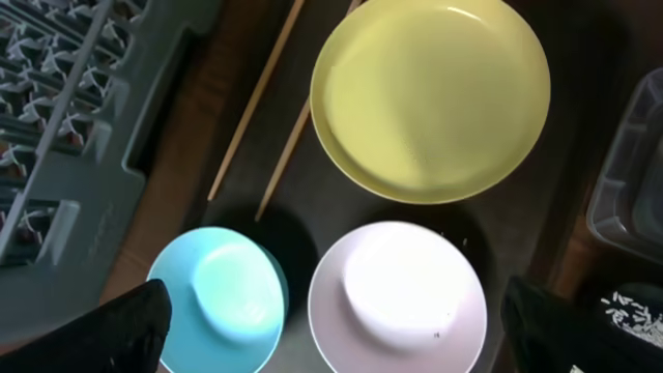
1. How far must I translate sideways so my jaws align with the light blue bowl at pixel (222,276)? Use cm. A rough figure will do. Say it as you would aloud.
Left: ten centimetres.
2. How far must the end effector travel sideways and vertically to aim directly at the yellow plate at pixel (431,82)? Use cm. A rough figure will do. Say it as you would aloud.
Right: nine centimetres and up: three centimetres.
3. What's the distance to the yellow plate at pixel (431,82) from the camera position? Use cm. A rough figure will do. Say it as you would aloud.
Twenty-eight centimetres.
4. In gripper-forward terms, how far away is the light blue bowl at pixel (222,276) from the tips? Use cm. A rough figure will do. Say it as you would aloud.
Seventeen centimetres.
